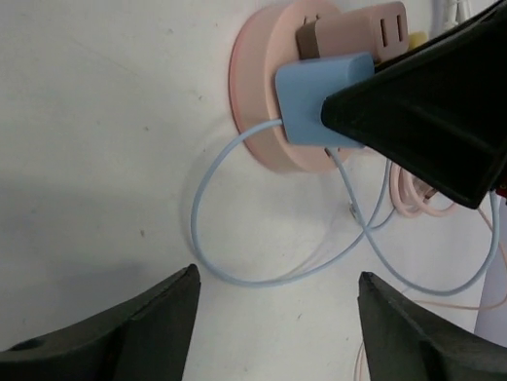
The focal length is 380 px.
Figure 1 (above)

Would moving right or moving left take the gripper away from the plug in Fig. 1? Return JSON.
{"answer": "left"}
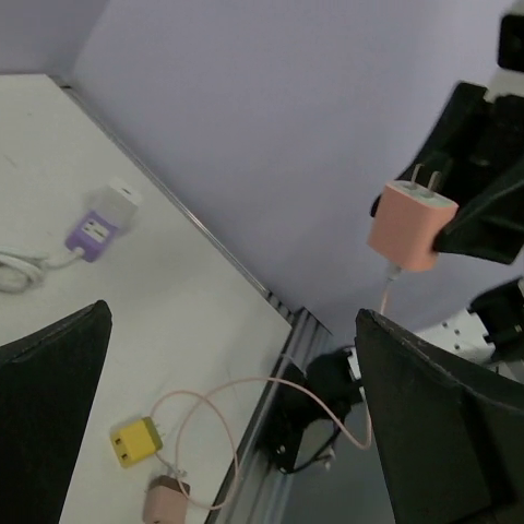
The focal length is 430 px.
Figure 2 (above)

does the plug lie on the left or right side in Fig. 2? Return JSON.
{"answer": "left"}
